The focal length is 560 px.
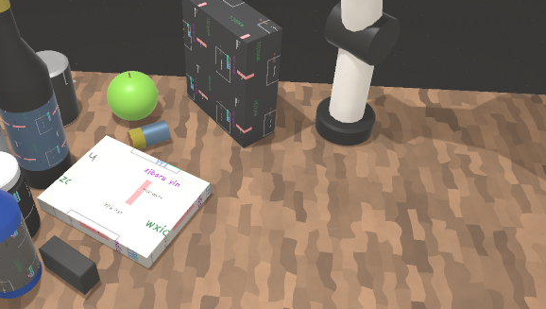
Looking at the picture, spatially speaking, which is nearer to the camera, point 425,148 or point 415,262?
point 415,262

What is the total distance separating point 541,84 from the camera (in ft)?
7.006

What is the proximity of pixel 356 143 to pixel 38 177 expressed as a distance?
48.9 cm

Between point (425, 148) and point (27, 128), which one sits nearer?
point (27, 128)

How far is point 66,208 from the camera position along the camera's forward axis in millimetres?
763

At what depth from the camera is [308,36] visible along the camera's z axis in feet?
7.503

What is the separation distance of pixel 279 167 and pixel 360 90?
17.0 centimetres

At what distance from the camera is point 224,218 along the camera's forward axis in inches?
31.48

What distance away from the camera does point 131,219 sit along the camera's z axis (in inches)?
29.79

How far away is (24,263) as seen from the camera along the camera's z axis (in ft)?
2.183

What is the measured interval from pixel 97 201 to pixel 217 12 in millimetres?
319

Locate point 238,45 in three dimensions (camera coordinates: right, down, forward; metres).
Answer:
(-0.048, -0.151, 0.778)

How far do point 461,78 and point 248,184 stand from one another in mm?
1515

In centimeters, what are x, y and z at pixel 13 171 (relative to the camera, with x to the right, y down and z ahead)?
(-32.1, 2.1, 67.9)

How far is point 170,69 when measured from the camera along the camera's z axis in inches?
82.08

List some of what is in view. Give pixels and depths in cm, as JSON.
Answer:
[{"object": "box", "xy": [231, 62], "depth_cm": 81.3}, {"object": "battery", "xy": [148, 134], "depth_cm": 87.0}]

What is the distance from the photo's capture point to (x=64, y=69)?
33.45 inches
